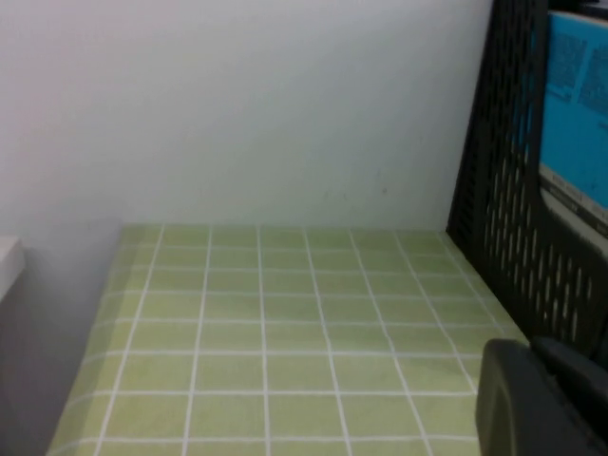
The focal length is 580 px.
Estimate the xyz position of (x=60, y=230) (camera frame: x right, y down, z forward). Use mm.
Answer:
(-239, -4, 569)

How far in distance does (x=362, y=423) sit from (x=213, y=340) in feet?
0.411

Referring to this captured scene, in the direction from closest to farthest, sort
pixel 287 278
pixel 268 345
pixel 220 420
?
pixel 220 420, pixel 268 345, pixel 287 278

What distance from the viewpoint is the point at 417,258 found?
0.563 metres

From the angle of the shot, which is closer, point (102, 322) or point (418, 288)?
point (102, 322)

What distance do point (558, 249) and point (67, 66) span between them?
1.400 ft

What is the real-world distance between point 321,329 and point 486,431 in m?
0.334

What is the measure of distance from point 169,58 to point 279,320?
25.1 cm

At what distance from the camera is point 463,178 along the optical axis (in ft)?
1.910

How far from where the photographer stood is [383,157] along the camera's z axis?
22.87 inches

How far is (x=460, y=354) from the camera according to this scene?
42.7 centimetres

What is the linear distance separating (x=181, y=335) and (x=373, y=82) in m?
0.294

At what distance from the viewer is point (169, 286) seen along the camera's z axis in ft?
1.573

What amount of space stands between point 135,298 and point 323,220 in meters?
0.221

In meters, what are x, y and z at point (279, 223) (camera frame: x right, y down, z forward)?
(-0.026, -0.011, 0.600)

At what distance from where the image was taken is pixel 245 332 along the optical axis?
16.88 inches

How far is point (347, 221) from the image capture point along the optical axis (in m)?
0.609

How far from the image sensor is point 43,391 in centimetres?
65.5

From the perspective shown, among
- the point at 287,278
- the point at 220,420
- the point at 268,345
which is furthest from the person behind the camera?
the point at 287,278

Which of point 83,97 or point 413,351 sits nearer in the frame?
point 413,351

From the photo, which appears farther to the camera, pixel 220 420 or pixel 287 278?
pixel 287 278

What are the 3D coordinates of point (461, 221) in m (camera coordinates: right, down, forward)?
(0.159, -0.013, 0.589)

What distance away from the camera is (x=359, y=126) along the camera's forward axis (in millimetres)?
563
